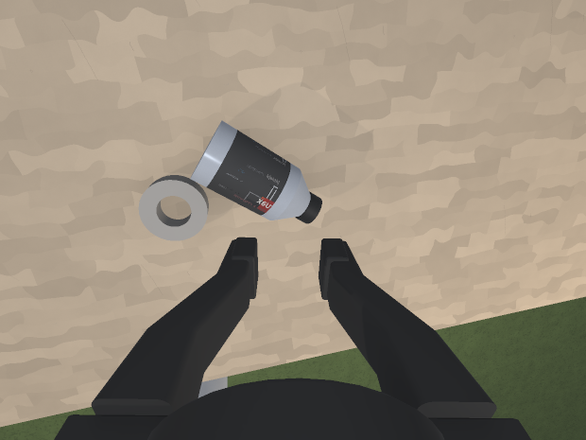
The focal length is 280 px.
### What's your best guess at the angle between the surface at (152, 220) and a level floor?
1 degree.

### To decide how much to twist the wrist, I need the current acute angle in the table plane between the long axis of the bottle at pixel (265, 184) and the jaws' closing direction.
32 degrees.

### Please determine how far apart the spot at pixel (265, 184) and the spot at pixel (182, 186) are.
8.3 cm.

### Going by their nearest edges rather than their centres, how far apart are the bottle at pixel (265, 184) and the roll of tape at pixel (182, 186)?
1.1 cm.

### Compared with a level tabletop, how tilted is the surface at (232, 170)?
2 degrees.

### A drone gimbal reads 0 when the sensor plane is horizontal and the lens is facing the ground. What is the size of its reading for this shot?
26 degrees.

